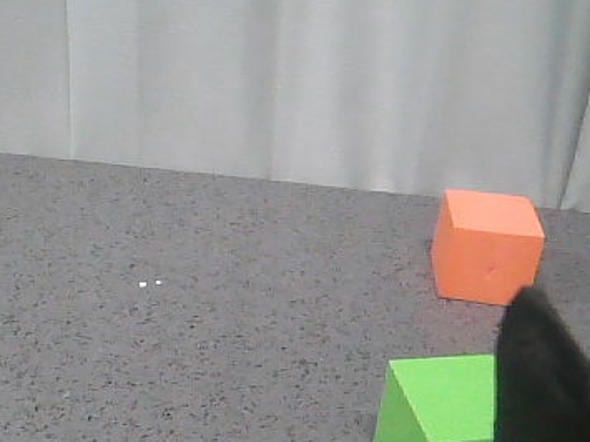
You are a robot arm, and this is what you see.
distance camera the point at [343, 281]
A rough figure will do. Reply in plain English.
From the lens, the point at [343, 281] is about 61 cm away.
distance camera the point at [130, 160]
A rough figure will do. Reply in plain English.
From the lens, the point at [130, 160] is about 73 cm away.
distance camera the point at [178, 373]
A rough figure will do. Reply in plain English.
From the lens, the point at [178, 373] is about 50 cm away.
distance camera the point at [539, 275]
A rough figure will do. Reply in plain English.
From the lens, the point at [539, 275] is about 64 cm away.
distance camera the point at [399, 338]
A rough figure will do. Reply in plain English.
From the lens, the point at [399, 338] is about 55 cm away.
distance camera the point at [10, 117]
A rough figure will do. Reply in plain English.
From the lens, the point at [10, 117] is about 72 cm away.
